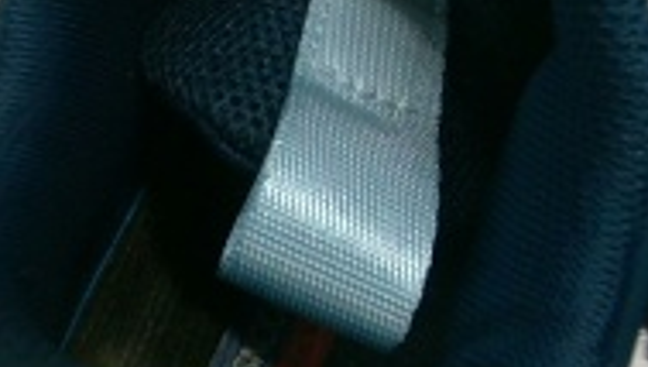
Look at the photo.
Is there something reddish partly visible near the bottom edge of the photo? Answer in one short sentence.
Yes, a bit of something reddish shows near the bottom edge.
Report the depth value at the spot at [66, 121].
Roughly 2.8 inches.
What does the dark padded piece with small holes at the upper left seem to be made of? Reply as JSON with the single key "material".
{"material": "mesh fabric"}
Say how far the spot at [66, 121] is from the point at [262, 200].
Somewhere around 0.8 inches.
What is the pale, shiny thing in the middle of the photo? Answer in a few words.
a folded loop of webbing strap
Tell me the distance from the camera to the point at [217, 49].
Close to 3.1 inches.
